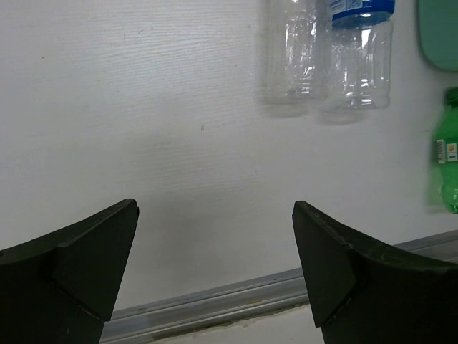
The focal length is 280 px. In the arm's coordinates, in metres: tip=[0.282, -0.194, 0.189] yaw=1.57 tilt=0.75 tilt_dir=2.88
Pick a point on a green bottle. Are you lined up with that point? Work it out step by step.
Green bottle: pixel (446, 137)
Spot straight below the gripper: (184, 164)
Gap right in the image ≈ 0.328 m
Gap up in the image ≈ 0.028 m
Image right, in the arm's axes = (cos(yaw), sin(yaw)) = (cos(1.57), sin(1.57)) = (0.001, 1.000)
Image up, in the arm's axes = (-sin(yaw), cos(yaw)) = (-1.000, 0.001)
Move = gap right × image right + gap up × image up = 0.328 × (0.001, 1.000) + 0.028 × (-1.000, 0.001) = (-0.028, 0.328) m
Target = tip + move = (0.282, -0.194) + (-0.028, 0.328) = (0.254, 0.134) m
Distance to move = √((-0.028)² + 0.328²) = 0.329 m
Lined up (within 0.02 m)? 0.329 ≥ 0.02, so no
